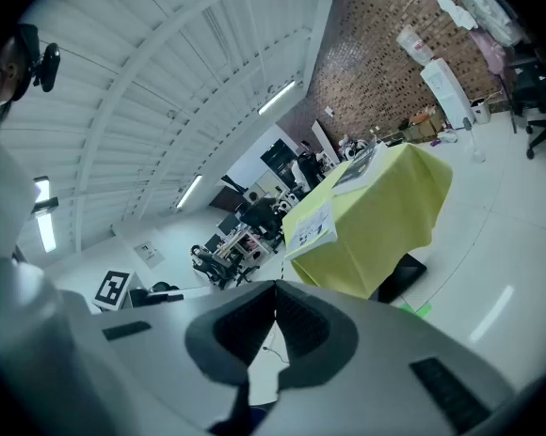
Query: Do you think the spot at pixel (238, 170) or the spot at pixel (332, 161) is closer to the camera?
Result: spot at pixel (332, 161)
Query: Which one is closer up, the spot at pixel (244, 176) or the spot at pixel (196, 146)?
Result: spot at pixel (196, 146)
Query: Give me the depth of the spot at pixel (187, 163). (in metres) Just the number.
Result: 3.19
Query: what's the real distance the spot at pixel (244, 176) to the spot at pixel (332, 161)
(in metres) Just the number.
Result: 4.96
Query: How far away from the viewer does the spot at pixel (256, 166) sit, in metres? Just the number.
Result: 7.86
